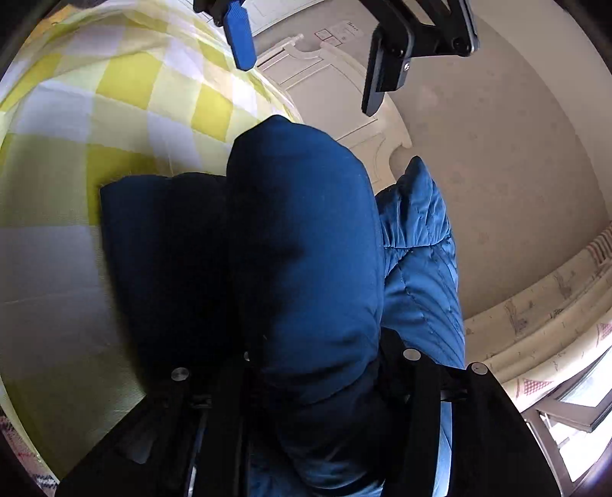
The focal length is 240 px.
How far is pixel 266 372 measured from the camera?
6.8 centimetres

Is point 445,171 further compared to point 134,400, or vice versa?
point 445,171

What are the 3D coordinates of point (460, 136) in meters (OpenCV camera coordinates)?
(0.883, -0.679, 1.023)

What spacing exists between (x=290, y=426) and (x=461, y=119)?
5.154 feet

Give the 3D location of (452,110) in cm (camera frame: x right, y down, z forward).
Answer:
(86.7, -86.1, 101.9)

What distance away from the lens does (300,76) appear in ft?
4.136

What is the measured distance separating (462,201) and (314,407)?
1.345 m

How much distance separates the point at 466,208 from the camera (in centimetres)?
105.4

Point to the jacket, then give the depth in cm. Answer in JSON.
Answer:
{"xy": [306, 249], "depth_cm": 7.0}

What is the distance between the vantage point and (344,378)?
6.8 centimetres

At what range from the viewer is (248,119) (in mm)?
259

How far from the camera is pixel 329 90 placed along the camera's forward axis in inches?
47.49

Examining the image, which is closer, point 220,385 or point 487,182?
point 220,385

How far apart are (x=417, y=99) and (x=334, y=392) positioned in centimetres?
155.6

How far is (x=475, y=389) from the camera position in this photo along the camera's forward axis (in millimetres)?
54

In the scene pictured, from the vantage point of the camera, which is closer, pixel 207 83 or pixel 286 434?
pixel 286 434

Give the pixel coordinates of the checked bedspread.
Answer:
(115, 107)

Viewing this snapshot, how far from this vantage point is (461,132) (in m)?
1.019

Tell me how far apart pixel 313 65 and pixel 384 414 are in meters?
1.769
